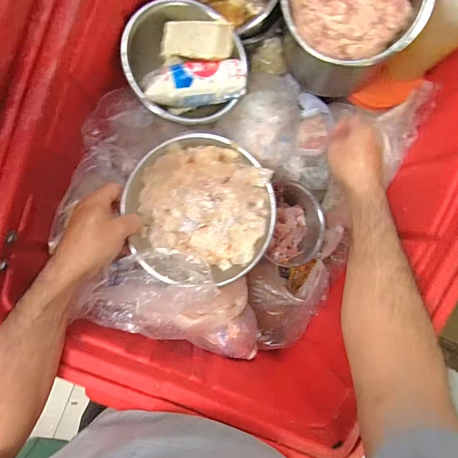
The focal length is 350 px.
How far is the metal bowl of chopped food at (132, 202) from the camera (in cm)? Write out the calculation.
Edges: (118, 208), (276, 208)
Actual span ≈ 18.6 cm
Span in pixels = 276 - 118 = 158 px
Distance from the camera = focal length * actual span / span in pixels = 350 * 18.6 / 158 = 41.2 cm
